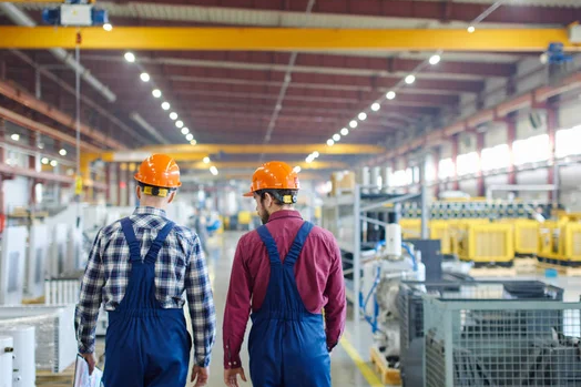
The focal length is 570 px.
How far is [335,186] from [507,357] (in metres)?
7.12

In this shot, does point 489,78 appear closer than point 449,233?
No

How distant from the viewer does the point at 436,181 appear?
26985mm

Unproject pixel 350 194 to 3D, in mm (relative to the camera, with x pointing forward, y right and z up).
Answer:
(8958, 952, -17)

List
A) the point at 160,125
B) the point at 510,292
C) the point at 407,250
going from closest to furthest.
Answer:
the point at 510,292
the point at 407,250
the point at 160,125

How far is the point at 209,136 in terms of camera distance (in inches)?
1397

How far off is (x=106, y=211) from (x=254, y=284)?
1086cm

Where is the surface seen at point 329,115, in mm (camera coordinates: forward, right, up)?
(26291, 1823, 3593)

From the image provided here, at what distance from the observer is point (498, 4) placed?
42.2 ft

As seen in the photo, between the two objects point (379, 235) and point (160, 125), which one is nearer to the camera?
point (379, 235)

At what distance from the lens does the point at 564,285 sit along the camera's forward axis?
12128 millimetres

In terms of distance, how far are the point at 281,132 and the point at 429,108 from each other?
343 inches

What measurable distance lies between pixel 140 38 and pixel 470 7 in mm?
7758

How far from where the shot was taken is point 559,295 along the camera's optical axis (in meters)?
4.36

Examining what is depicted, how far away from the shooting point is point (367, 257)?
28.2ft

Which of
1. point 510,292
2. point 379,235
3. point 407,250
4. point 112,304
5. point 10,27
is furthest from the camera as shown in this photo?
point 10,27

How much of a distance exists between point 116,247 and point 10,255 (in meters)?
6.03

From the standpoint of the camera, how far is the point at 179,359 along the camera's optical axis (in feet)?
8.75

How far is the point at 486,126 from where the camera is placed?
22.4 metres

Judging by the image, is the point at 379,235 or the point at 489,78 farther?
the point at 489,78

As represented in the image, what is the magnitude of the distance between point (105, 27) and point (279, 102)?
11.7 meters

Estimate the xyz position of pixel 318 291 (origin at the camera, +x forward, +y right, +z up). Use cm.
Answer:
(269, 13, -46)

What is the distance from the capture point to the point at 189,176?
35.5 meters
